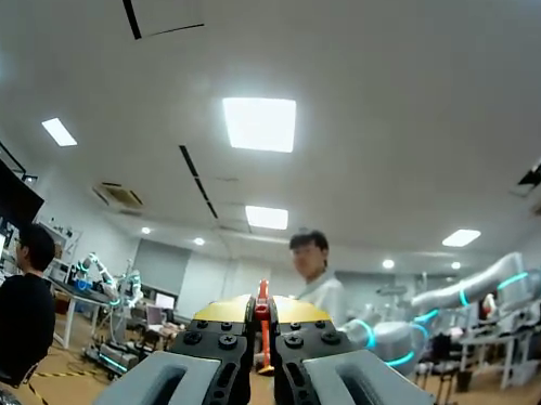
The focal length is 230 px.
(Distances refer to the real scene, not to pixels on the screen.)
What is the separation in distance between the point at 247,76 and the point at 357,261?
4121 mm

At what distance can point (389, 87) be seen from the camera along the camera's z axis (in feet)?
4.46

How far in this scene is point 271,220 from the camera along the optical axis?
11.441 feet

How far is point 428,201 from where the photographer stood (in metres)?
2.49

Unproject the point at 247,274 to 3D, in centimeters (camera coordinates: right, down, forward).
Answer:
(-51.7, 166.0, 509.1)

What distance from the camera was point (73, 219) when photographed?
11.248 ft

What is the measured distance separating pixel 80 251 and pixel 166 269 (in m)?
2.23

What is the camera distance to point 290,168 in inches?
94.36

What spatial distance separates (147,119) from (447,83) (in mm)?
2681

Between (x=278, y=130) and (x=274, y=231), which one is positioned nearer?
(x=278, y=130)

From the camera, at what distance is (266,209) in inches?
127.16

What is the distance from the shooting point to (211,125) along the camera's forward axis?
6.522 feet

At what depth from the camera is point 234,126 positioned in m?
1.91

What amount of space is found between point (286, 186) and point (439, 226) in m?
2.67

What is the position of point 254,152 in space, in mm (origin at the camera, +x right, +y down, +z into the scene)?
(-161, -502, 2250)

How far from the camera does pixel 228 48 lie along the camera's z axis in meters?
1.30

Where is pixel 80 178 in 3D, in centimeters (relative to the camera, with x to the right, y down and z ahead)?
(-355.5, -44.0, 321.1)

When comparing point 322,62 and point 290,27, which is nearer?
point 290,27

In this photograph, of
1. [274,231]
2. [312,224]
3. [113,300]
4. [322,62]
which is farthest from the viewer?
[274,231]

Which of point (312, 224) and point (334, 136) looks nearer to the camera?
point (334, 136)

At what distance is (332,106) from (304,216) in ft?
6.17

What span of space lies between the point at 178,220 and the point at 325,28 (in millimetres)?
3962

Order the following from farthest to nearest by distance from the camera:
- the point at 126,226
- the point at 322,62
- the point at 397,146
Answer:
the point at 126,226, the point at 397,146, the point at 322,62
